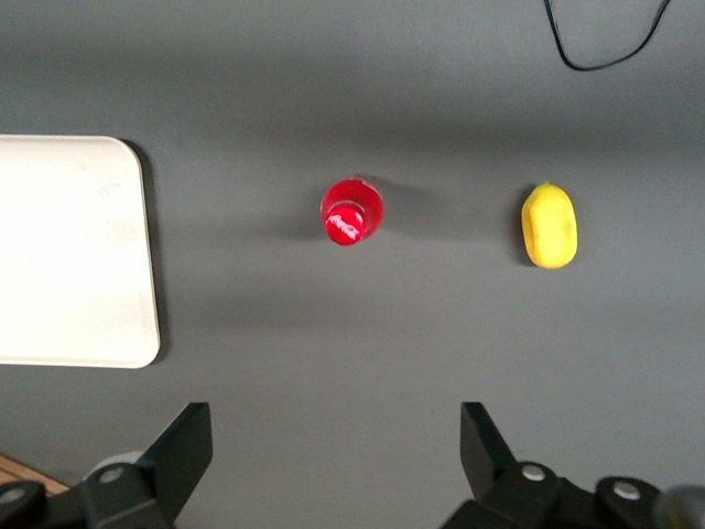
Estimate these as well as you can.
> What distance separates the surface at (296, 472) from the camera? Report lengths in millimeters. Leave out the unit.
534
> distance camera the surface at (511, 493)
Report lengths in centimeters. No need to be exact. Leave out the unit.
9
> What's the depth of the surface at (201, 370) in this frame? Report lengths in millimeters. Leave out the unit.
506
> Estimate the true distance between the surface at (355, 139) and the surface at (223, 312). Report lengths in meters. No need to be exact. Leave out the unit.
0.24
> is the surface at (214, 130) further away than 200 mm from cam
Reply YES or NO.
YES
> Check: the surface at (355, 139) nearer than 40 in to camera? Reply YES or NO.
YES
